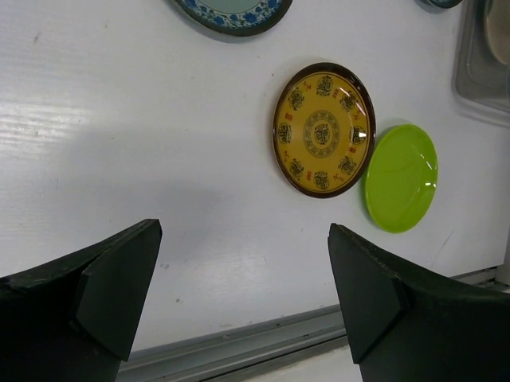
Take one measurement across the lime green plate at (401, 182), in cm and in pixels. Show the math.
Physical span ~ 15.0 cm
Opposite edges: (391, 231), (412, 125)
Span in the image = sqrt((412 - 391)**2 + (231 - 125)**2) = 108 px
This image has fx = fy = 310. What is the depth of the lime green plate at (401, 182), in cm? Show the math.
Depth = focal length * physical span / span in the image = 310 * 15.0 / 108 = 43.1 cm
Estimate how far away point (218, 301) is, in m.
0.33
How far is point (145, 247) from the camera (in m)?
0.13
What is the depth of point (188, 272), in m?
0.31
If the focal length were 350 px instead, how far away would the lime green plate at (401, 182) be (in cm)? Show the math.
Depth = focal length * physical span / span in the image = 350 * 15.0 / 108 = 48.6 cm
